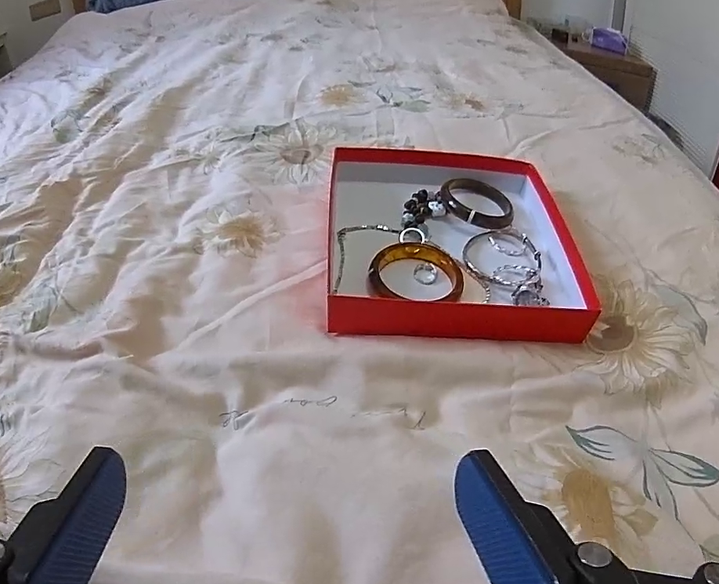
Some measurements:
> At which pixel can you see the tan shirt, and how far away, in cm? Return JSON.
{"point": null, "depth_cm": null}
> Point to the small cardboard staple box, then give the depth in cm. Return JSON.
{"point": null, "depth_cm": null}
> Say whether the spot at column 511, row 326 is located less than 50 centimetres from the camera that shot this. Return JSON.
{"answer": true}
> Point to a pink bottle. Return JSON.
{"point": null}
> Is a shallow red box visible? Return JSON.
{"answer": true}
